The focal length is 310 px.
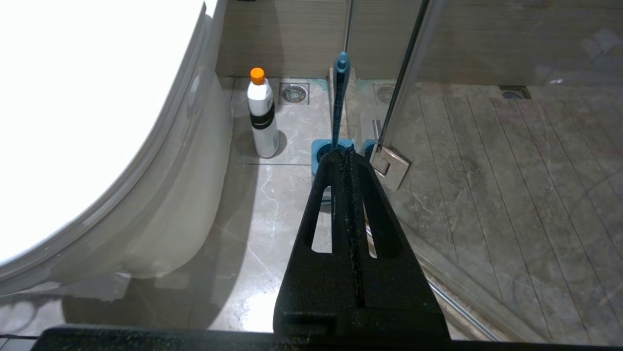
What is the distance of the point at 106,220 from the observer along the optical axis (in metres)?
0.35

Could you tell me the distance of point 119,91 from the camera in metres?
0.42

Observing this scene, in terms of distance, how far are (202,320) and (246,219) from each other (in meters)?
0.23

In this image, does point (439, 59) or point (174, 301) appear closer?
point (439, 59)

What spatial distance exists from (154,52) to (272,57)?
0.51 metres

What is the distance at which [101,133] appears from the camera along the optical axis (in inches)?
14.94

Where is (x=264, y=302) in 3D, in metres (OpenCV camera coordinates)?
(-0.107, 0.270, 0.663)

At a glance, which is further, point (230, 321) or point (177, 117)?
point (230, 321)

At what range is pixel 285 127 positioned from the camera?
2.947ft

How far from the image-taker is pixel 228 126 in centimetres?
88.1

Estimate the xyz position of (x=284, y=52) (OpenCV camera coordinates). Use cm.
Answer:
(-8.6, -35.9, 92.0)

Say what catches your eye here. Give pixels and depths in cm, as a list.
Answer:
- orange cap [258,76]: 66.0 cm

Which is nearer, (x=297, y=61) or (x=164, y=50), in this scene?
(x=164, y=50)

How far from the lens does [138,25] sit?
1.656ft

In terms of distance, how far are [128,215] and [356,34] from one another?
69.9 cm

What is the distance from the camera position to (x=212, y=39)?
0.54m

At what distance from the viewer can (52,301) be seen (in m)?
0.67

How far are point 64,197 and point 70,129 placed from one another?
0.11 m
